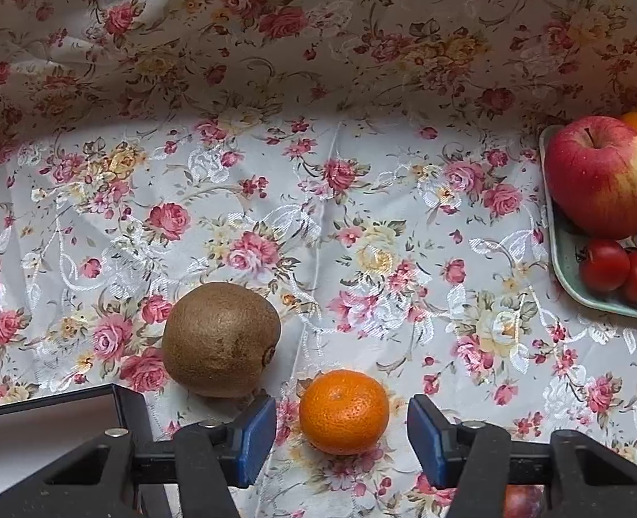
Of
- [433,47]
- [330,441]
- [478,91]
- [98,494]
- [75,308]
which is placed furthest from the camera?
[478,91]

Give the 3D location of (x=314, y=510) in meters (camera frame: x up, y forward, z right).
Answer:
(-0.117, 0.178, -0.003)

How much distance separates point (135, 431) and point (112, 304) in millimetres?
80

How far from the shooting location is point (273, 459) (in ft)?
0.61

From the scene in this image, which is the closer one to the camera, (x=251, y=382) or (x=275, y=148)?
(x=251, y=382)

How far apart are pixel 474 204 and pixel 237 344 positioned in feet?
0.54

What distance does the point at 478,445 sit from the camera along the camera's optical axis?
0.08m

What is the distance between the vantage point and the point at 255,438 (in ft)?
0.35

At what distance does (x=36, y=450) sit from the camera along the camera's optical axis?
0.570 feet

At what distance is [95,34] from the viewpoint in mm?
217

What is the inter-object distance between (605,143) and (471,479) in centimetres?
21.8

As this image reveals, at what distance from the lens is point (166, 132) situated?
26.3 centimetres

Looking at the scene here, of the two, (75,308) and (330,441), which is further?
(75,308)

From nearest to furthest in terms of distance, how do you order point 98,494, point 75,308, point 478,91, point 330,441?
point 98,494 → point 330,441 → point 75,308 → point 478,91

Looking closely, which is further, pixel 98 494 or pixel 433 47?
pixel 433 47

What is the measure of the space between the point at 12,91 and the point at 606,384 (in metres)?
0.44

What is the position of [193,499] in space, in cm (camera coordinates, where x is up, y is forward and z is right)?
(-4.2, 6.5, -2.3)

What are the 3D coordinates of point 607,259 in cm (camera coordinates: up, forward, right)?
(0.4, 21.0, 16.8)

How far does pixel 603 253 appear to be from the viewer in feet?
0.69

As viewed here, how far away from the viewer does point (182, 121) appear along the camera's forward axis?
0.876 feet

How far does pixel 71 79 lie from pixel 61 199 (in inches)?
3.26

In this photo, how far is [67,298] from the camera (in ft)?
0.70

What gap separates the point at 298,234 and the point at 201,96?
0.13 meters
